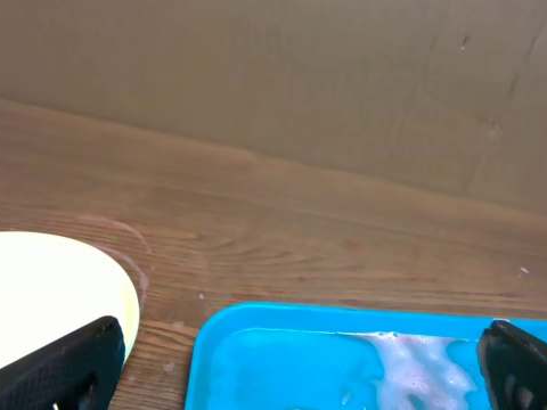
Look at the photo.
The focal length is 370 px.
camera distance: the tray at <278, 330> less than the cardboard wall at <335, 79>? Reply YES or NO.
YES
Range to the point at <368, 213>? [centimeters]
The point at <368, 213> is at a depth of 50.9 cm.
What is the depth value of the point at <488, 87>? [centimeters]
The z-distance from the camera to the point at <488, 87> is 54.4 cm.
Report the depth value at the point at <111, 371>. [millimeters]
The depth of the point at <111, 371> is 93 mm.
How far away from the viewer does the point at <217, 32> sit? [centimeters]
The depth of the point at <217, 32> is 55.0 cm.
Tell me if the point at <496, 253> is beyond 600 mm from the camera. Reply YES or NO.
NO
